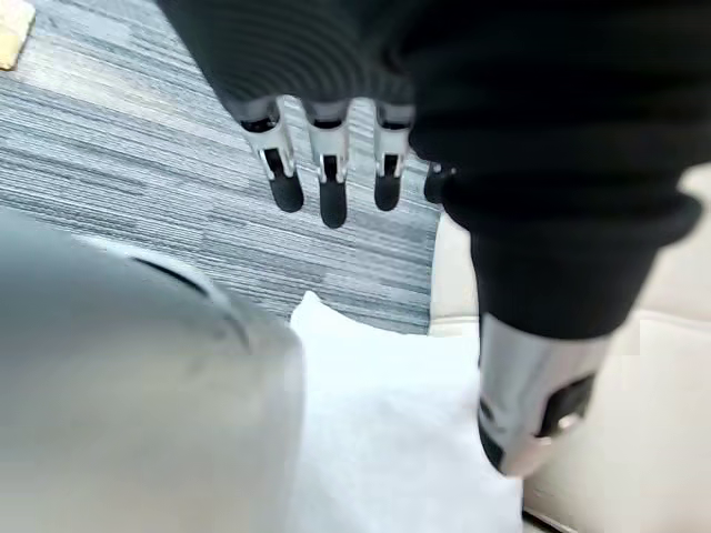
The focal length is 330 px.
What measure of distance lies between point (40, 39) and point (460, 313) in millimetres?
760

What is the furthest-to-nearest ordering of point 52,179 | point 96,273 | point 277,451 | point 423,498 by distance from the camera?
point 52,179 → point 423,498 → point 277,451 → point 96,273

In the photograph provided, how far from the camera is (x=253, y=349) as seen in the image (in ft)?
0.50

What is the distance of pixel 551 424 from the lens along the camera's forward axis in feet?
0.25

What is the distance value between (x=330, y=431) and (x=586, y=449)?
23.2 cm

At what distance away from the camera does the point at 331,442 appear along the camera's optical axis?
1.075 feet

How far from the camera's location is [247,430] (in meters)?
0.15

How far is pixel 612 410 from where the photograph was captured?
0.29 metres

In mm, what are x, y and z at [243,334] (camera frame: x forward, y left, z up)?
(148, 53, -26)

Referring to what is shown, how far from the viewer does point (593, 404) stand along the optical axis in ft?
0.99

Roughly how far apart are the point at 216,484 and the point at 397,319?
0.52 m

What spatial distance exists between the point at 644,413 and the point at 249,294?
1.666ft

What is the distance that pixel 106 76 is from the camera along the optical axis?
0.53 m

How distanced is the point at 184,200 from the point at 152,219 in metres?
0.06

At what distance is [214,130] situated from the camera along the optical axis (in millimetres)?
579

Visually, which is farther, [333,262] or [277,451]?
[333,262]

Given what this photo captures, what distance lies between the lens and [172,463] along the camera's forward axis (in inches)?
4.42

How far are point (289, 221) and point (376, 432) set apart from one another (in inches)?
15.75

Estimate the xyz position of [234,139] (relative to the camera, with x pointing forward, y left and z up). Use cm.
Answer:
(58.8, 22.6, 23.7)

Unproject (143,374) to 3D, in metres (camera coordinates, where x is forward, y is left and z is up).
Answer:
(0.103, 0.067, -0.030)

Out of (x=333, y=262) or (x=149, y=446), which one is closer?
(x=149, y=446)

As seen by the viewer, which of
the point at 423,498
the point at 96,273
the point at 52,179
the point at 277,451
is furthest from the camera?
the point at 52,179

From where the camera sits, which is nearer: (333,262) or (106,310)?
(106,310)
